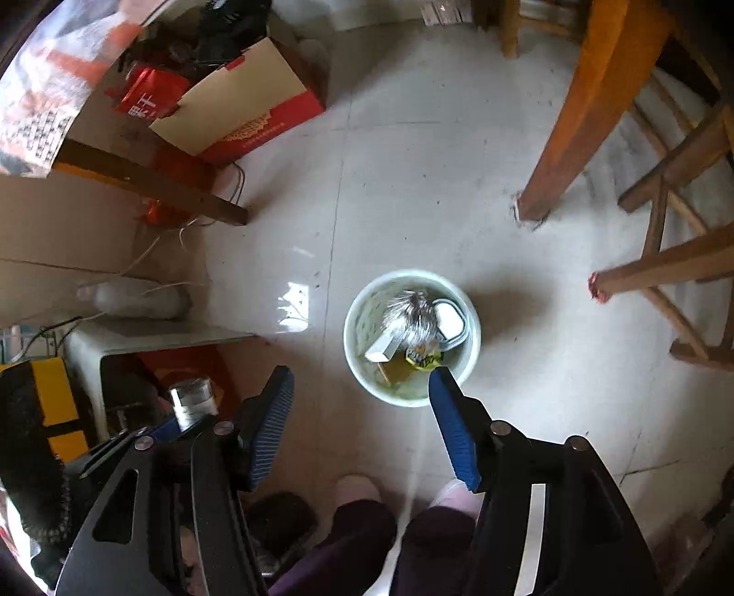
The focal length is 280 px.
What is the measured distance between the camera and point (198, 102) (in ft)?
1.466

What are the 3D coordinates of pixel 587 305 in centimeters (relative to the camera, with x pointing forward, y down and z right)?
(41.3, 0.4, 44.4)

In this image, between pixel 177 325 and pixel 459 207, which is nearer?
pixel 459 207

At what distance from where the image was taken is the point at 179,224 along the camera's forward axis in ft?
2.355

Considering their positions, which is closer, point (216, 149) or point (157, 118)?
point (157, 118)

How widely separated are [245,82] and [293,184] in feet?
0.943

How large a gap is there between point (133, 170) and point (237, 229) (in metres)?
0.349

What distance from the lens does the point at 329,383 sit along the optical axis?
0.579 metres

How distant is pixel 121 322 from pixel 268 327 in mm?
386

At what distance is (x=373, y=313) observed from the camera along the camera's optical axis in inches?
16.77

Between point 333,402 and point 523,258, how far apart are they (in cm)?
48.1

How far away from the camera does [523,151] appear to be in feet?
1.504

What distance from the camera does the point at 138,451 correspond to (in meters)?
0.059

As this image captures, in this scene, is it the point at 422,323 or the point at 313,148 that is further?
the point at 313,148

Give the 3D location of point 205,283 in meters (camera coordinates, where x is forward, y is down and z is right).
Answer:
(0.712, -0.056, -0.429)

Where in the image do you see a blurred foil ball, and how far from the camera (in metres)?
[413,317], 0.416 metres

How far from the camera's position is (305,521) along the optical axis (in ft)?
1.810

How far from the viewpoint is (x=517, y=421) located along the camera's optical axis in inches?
17.80
